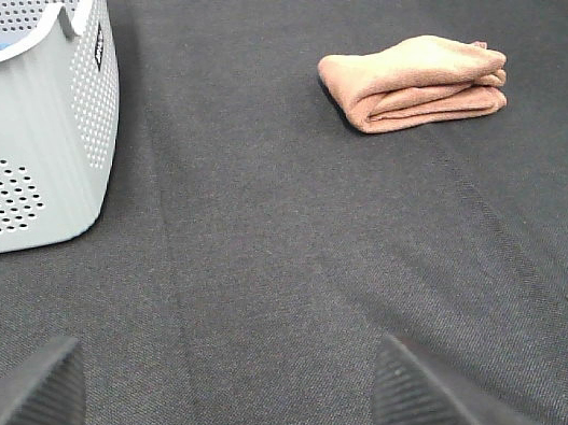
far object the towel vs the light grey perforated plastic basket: towel
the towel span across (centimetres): 9.1
